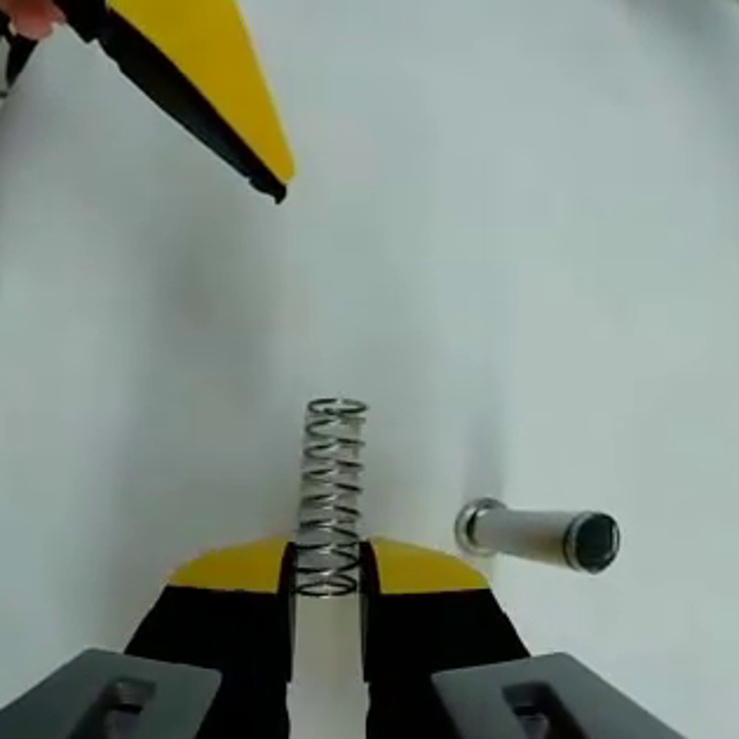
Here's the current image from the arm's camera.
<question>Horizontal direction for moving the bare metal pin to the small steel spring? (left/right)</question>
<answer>Left</answer>
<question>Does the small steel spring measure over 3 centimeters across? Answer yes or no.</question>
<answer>No</answer>
